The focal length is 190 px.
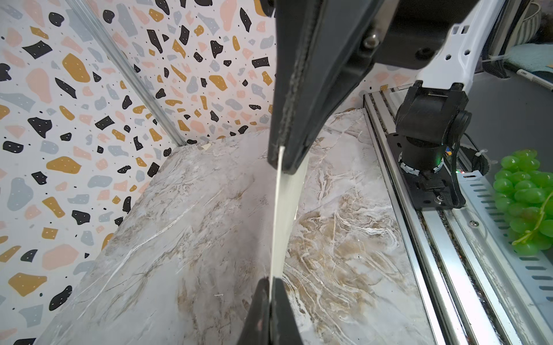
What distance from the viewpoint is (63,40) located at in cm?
50.6

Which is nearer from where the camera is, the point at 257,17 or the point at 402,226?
the point at 402,226

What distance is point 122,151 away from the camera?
0.619 metres

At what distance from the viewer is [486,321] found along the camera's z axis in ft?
0.747

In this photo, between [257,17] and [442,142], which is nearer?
[442,142]

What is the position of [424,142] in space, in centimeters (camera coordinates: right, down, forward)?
(25.4, -6.2, 32.2)

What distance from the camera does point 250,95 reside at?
0.668m

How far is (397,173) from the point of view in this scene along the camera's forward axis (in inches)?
15.17

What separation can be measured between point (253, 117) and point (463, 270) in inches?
25.98

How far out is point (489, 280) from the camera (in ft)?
0.814

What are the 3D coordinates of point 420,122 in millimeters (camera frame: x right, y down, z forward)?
(223, -84, 290)

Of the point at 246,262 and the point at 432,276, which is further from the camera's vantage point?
the point at 246,262

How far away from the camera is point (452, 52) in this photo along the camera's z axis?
256 mm

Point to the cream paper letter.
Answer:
(286, 209)

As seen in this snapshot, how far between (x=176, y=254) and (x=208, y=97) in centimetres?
50.7

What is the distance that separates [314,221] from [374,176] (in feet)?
0.525

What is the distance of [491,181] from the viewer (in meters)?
0.326

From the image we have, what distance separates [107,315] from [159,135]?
56.6 centimetres
